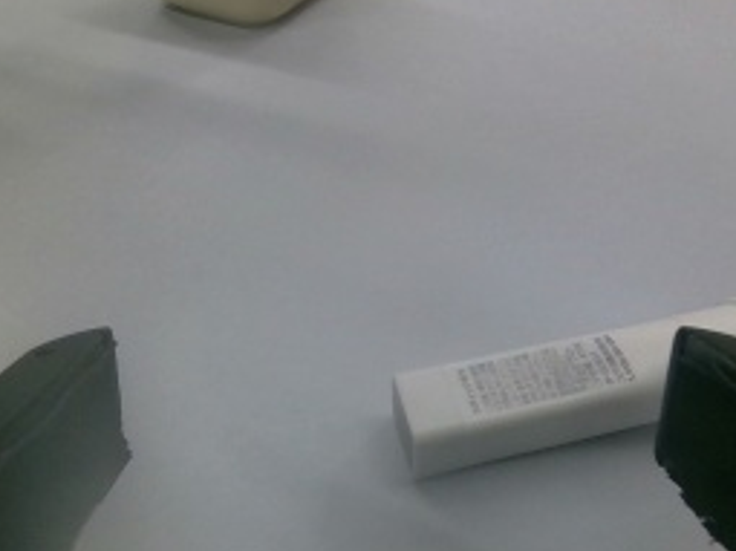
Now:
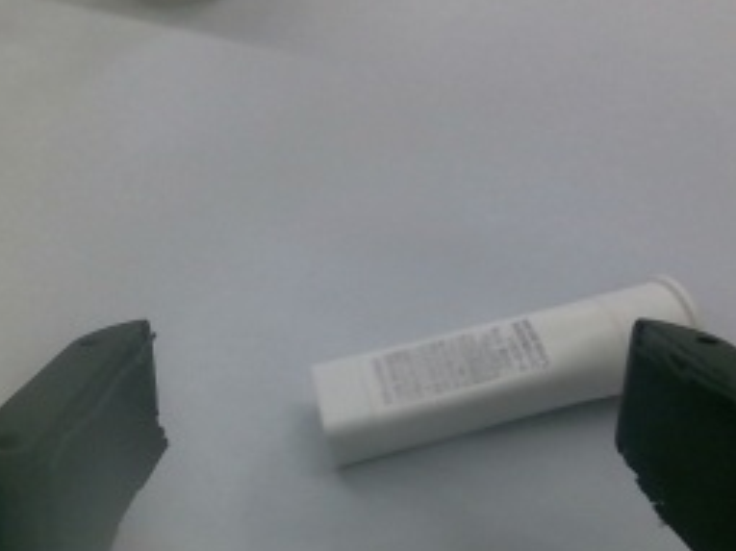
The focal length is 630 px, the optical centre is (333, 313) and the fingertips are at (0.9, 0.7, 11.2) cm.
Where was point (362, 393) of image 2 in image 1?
[449, 402]
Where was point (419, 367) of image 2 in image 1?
[505, 378]
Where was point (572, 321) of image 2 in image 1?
[654, 338]
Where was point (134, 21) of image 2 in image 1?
[185, 51]
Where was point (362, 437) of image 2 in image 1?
[451, 446]
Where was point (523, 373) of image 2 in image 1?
[610, 386]
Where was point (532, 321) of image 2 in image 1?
[614, 337]
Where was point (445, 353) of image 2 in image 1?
[530, 365]
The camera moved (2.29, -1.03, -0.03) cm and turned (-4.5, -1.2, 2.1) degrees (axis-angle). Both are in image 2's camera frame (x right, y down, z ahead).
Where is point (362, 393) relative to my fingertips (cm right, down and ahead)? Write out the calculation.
In image 1: (449, 402)
Lens distortion: small
Without the rotation = (449, 402) rotated by (4.5, 1.2, -2.1) degrees = (464, 348)
Disparity in x = 464 - 362 = 102 px
Pixels from centre = 464 - 333 = 131 px
Depth = (focal length · move right - pixels from centre · move ahead) / disparity = (630 · 2.29 - 131 · (-0.03)) / 102 = (1442.7 - (-3.93)) / 102 = 1446.63 / 102 = 14.2 cm
Right of the camera = (x - centre x) · depth / focal length = (362 - 333) · 14.2 / 630 = 0.7 cm
Down from the camera = (y - centre y) · depth / focal length = (393 - 313) · 14.2 / 630 = 1.8 cm
From the fingertips = (right, down, depth) - fingertips = (0.7, 1.8, 14.2) - (0.9, 0.7, 11.2) = (-0.2, 1.1, 3.0) cm
Would closing now pinch that exact spot? no
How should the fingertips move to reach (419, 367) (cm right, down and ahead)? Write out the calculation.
In image 1: (505, 378)
Lens distortion: small
Without the rotation = (505, 378) rotated by (4.5, 1.2, -2.1) degrees = (520, 322)
Disparity in x = 520 - 419 = 101 px
Pixels from centre = 520 - 333 = 187 px
Depth = (focal length · move right - pixels from centre · move ahead) / disparity = (630 · 2.29 - 187 · (-0.03)) / 101 = (1442.7 - (-5.61)) / 101 = 1448.31 / 101 = 14.3 cm
Right of the camera = (x - centre x) · depth / focal length = (419 - 333) · 14.3 / 630 = 2.0 cm
Down from the camera = (y - centre y) · depth / focal length = (367 - 313) · 14.3 / 630 = 1.2 cm
From the fingertips = (right, down, depth) - fingertips = (2.0, 1.2, 14.3) - (0.9, 0.7, 11.2) = (1.1, 0.5, 3.1) cm
Would closing now pinch that exact spot? no
